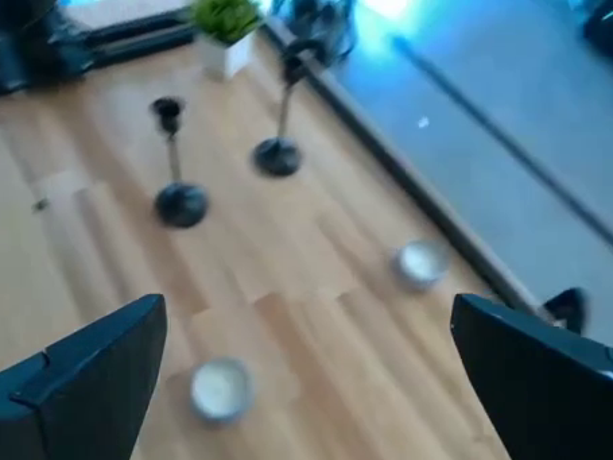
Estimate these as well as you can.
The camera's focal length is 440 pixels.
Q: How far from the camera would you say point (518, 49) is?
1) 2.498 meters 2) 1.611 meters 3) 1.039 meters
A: 1
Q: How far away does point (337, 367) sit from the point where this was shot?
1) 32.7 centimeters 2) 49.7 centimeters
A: 2
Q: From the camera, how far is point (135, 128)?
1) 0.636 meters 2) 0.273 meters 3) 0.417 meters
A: 1
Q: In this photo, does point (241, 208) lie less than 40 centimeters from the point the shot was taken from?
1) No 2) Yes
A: 1
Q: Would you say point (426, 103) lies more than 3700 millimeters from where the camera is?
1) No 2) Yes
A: 1
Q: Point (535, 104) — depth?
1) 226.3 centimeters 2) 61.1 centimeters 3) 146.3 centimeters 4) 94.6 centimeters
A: 1
